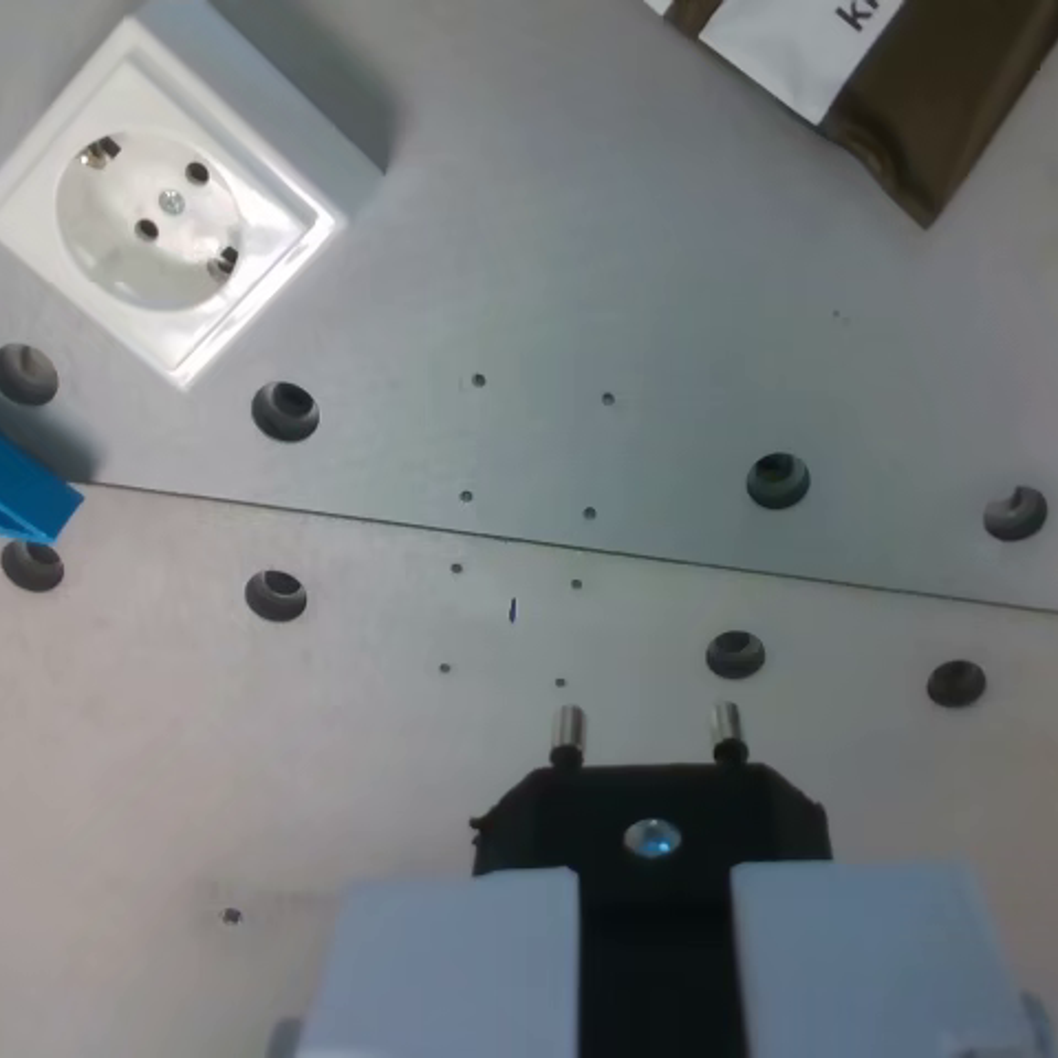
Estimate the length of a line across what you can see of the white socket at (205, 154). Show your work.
Real span ≈ 7.3 cm
Edges: (73, 304), (278, 73)
Apparent span = √((278 − 73)² + (304 − 73)²) = 309 px
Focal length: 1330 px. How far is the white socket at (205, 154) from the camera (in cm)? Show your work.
Distance from the camera = focal length × real span ÷ apparent span = 1330 × 7.3 ÷ 309 = 31.4 cm
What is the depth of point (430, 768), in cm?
42.8
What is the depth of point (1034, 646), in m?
0.412
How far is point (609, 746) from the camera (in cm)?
42.6
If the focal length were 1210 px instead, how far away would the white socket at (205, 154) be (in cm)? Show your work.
Distance from the camera = focal length × real span ÷ apparent span = 1210 × 7.3 ÷ 309 = 28.6 cm
